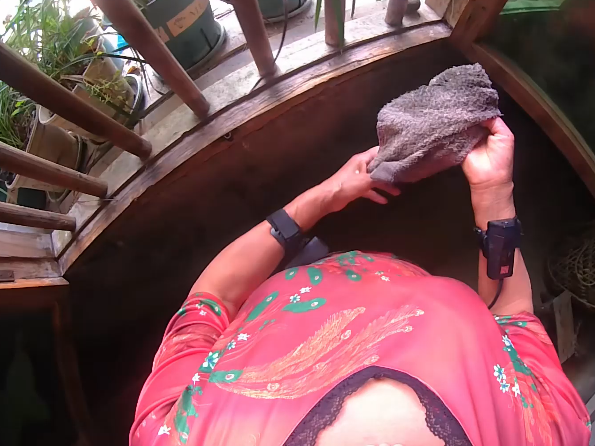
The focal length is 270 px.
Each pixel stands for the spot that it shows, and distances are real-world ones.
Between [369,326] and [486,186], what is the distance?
0.214 m

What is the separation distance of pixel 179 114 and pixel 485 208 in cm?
45.0

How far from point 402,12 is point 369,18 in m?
0.061

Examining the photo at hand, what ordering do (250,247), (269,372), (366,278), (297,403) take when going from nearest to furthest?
1. (297,403)
2. (269,372)
3. (366,278)
4. (250,247)

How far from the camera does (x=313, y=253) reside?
394mm

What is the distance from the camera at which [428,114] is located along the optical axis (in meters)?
0.271

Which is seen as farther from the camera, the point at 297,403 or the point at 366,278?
the point at 366,278

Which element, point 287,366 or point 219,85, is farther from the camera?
point 219,85

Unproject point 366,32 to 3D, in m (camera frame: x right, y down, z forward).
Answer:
(0.096, -0.309, 0.352)

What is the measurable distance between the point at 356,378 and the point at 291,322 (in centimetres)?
7.4

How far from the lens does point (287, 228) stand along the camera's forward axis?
1.193 feet

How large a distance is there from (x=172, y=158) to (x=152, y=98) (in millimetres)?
222

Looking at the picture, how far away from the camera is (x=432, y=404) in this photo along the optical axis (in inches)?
5.19

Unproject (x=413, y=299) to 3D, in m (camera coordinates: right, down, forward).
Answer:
(0.100, 0.068, 0.218)

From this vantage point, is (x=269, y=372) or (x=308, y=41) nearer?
(x=269, y=372)

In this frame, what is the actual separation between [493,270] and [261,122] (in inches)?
14.71

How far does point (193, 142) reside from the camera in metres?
0.374

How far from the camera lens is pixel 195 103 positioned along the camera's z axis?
1.107 feet

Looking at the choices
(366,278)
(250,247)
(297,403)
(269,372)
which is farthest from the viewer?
(250,247)

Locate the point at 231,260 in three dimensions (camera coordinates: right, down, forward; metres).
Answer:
(-0.084, 0.047, 0.337)

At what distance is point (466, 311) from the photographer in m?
0.203

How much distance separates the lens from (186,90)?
0.306 metres

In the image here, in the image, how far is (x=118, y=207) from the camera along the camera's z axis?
383mm
